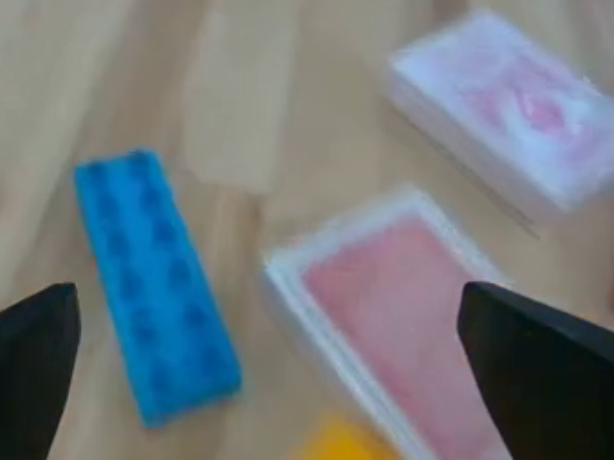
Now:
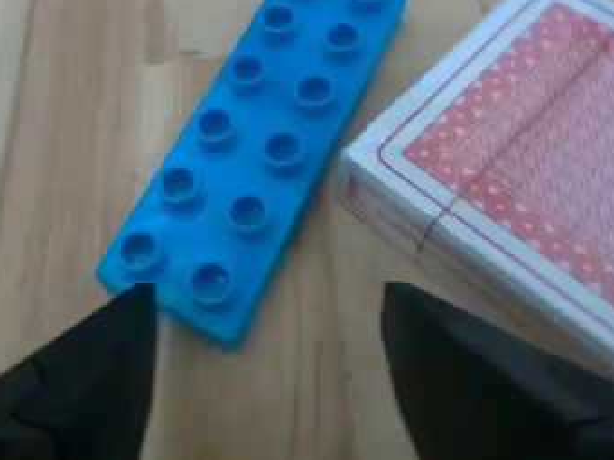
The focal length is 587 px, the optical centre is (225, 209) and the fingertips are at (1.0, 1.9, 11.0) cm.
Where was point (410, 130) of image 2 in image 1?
[306, 264]
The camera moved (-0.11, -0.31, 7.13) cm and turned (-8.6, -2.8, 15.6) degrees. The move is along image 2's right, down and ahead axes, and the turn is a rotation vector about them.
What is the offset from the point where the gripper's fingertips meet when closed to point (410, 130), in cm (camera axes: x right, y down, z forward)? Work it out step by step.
In image 1: (306, 264)
Lens distortion: small
Without the rotation = (306, 264) rotated by (8.6, 2.8, -15.6) degrees = (335, 149)
Parallax in x = 335 - 410 = -75 px
Pixels from centre = 335 - 225 = 110 px
Depth = (focal length * move right - pixels from centre * move ahead) / parallax = (587 * (-0.11) - 110 * 7.13) / (-75) = (-64.57 - 784.3) / (-75) = -848.87 / (-75) = 11.3 cm
Right of the camera = (x - centre x) * depth / focal length = (410 - 225) * 11.3 / 587 = 3.6 cm
Down from the camera = (y - centre y) * depth / focal length = (130 - 209) * 11.3 / 587 = -1.5 cm
Offset = (right, down, depth) - fingertips = (3.6, -1.5, 11.3) - (1.0, 1.9, 11.0) = (2.6, -3.4, 0.3) cm
If I closed now, would that point be between the fingertips? no
